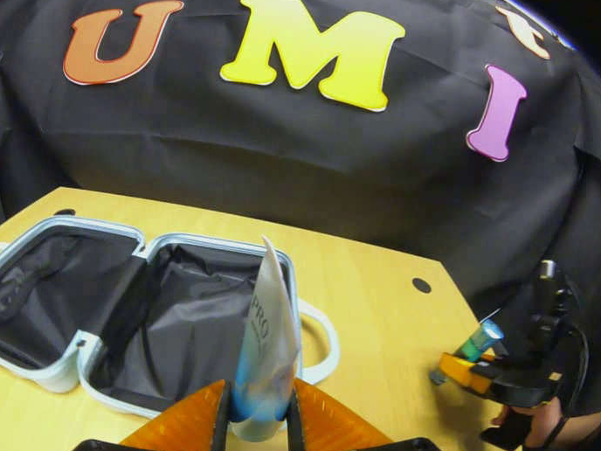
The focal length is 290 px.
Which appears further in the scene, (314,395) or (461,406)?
(461,406)

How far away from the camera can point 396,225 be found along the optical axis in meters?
0.666

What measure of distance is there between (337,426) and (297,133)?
0.547 m

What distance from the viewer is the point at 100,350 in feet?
0.675

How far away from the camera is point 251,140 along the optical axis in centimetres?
54.5

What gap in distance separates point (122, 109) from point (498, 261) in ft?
3.470

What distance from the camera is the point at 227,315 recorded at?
354mm

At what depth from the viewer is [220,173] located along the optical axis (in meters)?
0.585

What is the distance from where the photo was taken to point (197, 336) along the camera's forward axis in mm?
309

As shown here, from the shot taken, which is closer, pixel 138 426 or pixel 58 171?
pixel 138 426

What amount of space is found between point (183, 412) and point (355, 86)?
595mm

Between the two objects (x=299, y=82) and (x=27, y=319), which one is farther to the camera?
(x=299, y=82)

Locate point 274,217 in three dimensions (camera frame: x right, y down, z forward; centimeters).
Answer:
(-5.9, -2.2, 64.7)

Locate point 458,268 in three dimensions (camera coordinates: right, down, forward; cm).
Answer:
(45.8, 12.0, 70.7)

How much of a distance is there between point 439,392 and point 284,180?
0.543m

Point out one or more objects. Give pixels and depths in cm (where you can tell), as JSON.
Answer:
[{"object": "soft white-and-blue tube", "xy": [265, 352]}, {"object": "suitcase", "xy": [55, 374], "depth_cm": 15.1}, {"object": "bottle", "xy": [479, 341], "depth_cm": 29.5}]

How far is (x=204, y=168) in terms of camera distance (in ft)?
1.892

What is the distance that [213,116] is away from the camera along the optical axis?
0.518 metres
